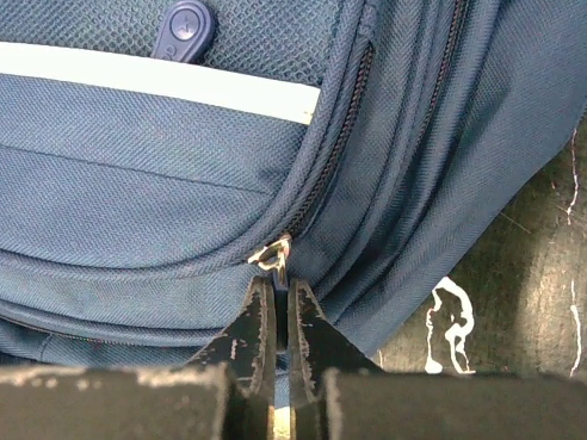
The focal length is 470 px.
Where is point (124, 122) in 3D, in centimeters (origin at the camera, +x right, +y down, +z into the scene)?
(-4.5, -2.6, 12.4)

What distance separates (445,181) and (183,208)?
0.079 metres

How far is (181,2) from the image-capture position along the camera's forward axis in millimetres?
116

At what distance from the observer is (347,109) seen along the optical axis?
0.116 meters

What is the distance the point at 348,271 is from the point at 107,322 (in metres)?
0.092

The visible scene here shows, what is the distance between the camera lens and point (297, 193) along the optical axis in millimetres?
119

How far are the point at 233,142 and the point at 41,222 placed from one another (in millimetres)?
70

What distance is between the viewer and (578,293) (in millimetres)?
185

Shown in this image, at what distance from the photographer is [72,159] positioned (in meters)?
0.133

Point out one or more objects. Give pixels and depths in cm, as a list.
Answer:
- student bag (80,177): 13.4 cm

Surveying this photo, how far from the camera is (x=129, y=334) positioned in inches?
6.65

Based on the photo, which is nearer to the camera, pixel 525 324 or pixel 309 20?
pixel 309 20

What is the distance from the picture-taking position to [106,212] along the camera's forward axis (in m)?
0.134

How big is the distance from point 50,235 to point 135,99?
5.4cm

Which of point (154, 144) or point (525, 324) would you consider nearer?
point (154, 144)

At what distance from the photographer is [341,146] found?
0.390ft

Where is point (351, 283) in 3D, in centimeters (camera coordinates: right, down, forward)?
(1.9, 2.1, 15.2)
